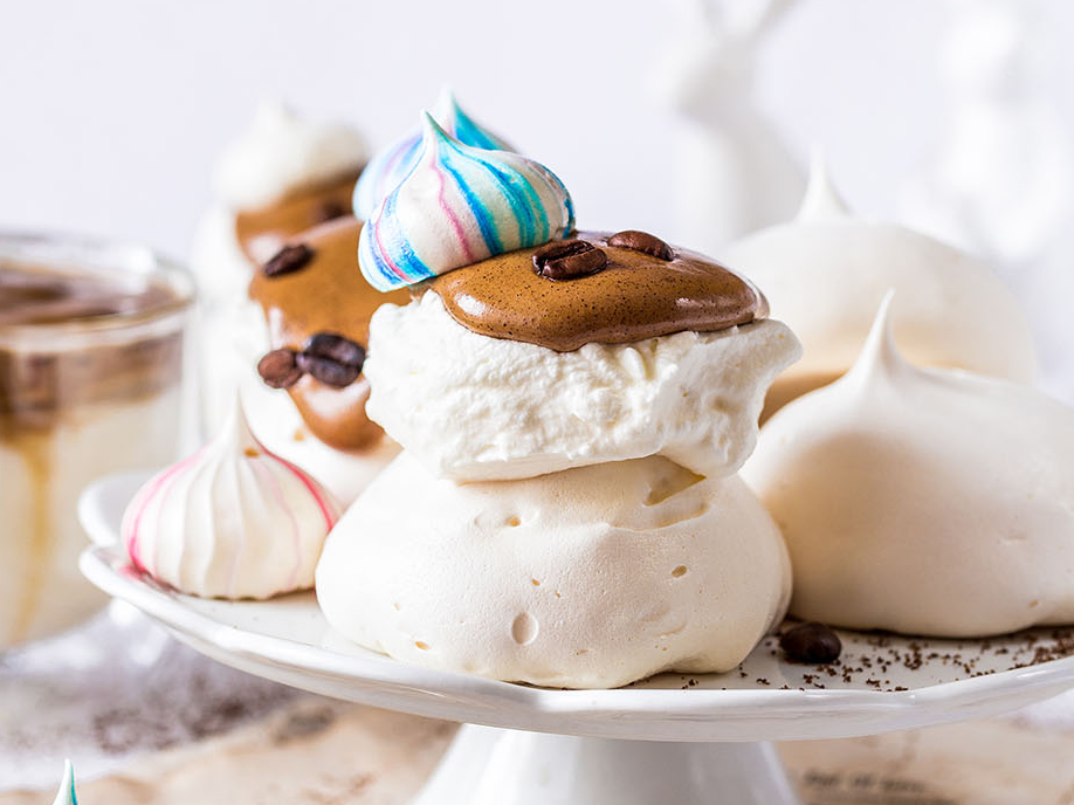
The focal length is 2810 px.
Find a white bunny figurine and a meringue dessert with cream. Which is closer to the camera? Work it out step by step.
White bunny figurine: at (723, 91), depth ≈ 75.4 cm
Meringue dessert with cream: at (553, 442), depth ≈ 46.0 cm
Comparison: 46.0 < 75.4
Answer: meringue dessert with cream
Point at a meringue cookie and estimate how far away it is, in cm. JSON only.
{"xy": [556, 572], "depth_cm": 46.7}
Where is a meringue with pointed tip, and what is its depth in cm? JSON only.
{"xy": [852, 289], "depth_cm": 52.7}
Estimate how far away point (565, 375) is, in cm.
45.6
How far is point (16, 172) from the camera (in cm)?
94.6
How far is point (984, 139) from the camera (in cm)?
89.9
